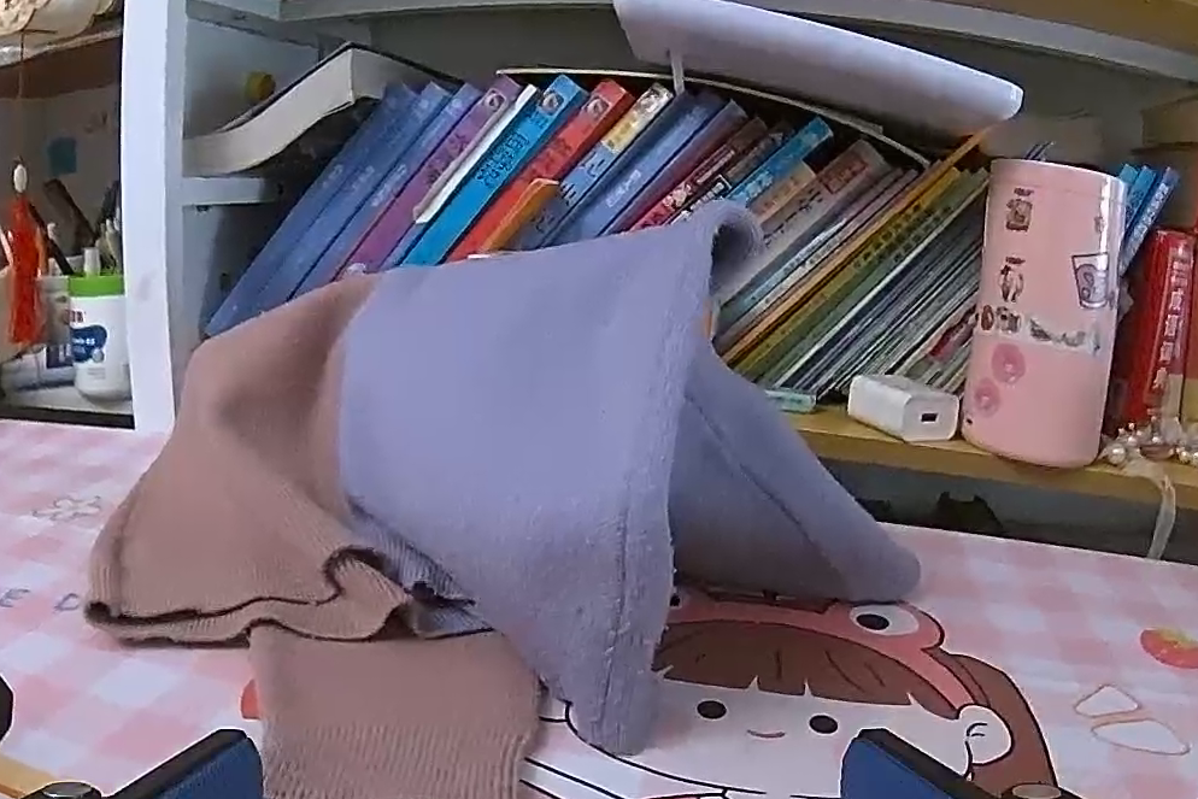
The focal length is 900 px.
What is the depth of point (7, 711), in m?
0.159
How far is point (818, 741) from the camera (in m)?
0.270
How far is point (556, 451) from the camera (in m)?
0.252
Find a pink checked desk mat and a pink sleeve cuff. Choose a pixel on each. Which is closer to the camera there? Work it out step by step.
Pink checked desk mat: pixel (1121, 638), depth ≈ 33.5 cm
Pink sleeve cuff: pixel (398, 746), depth ≈ 25.2 cm
Depths: 25.2 < 33.5
Closer to the camera: pink sleeve cuff
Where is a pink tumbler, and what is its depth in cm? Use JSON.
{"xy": [1043, 312], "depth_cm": 41.3}
